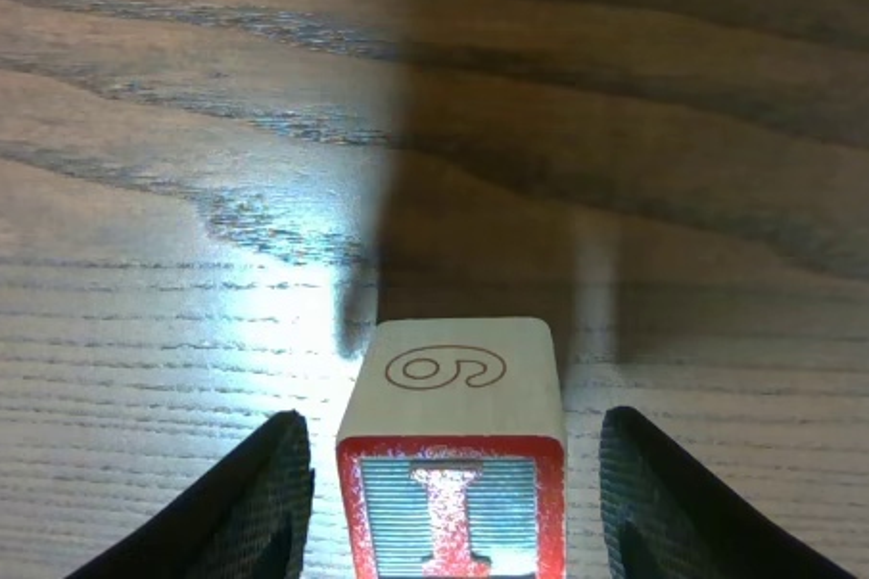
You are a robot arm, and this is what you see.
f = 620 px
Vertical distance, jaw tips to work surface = 1.7 centimeters
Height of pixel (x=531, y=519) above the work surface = 3.0 centimeters
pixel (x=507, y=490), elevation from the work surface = 3.1 centimeters
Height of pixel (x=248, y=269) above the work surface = 0.0 centimeters
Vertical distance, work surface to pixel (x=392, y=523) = 3.0 centimeters
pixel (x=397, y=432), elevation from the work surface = 3.0 centimeters
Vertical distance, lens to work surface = 9.3 centimeters
